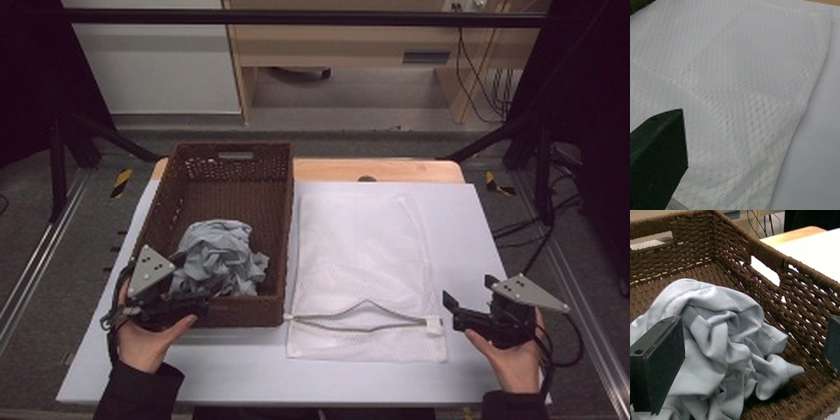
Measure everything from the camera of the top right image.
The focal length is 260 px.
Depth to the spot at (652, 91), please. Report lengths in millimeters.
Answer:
I'd say 274 mm.
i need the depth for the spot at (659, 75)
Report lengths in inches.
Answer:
Somewhere near 11.5 in.
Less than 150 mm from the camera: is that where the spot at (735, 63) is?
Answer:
No
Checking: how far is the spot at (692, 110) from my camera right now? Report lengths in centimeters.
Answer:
About 25.2 cm from the camera.
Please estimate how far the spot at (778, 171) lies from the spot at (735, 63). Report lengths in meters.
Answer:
It comes to 0.143 m.
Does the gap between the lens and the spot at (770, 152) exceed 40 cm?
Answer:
No
